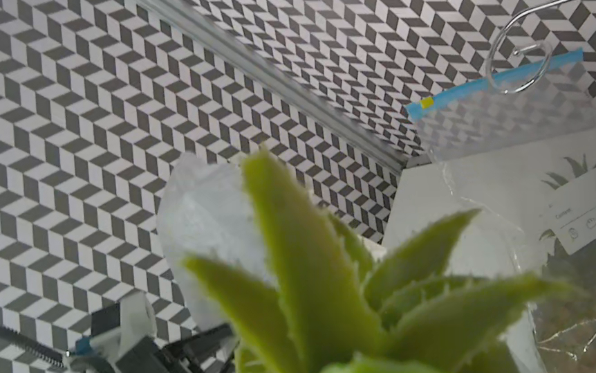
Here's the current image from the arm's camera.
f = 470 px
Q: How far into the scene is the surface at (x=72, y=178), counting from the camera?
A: ~68.8 cm.
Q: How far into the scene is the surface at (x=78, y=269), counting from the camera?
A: ~68.8 cm.
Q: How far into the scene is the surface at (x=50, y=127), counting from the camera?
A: ~67.7 cm.
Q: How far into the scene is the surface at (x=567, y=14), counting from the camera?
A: ~47.4 cm.
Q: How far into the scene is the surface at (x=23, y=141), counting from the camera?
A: ~66.0 cm.
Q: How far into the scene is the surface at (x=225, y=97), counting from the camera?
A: ~80.8 cm.
